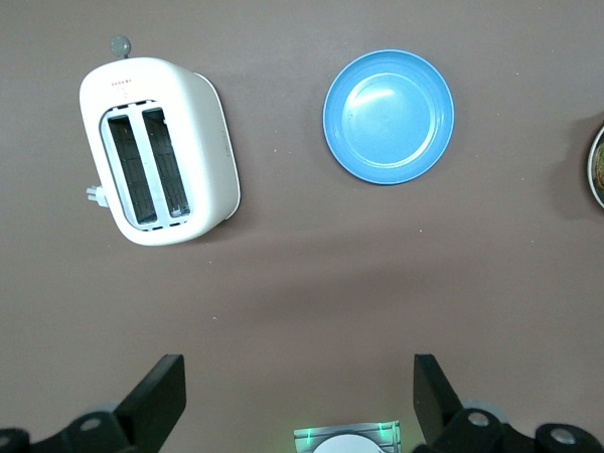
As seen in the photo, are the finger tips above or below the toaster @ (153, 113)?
In the photo, the finger tips are below the toaster @ (153, 113).
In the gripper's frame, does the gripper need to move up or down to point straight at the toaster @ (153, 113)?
In the tool frame, pointing straight at the toaster @ (153, 113) requires the gripper to move up.
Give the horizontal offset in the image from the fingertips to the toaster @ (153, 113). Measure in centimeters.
Roughly 19.7 cm to the left for the toaster @ (153, 113).
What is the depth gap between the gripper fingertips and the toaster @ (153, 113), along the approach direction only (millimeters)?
316 mm more.
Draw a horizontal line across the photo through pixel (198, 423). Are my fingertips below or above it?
In the photo, the fingertips are above pixel (198, 423).
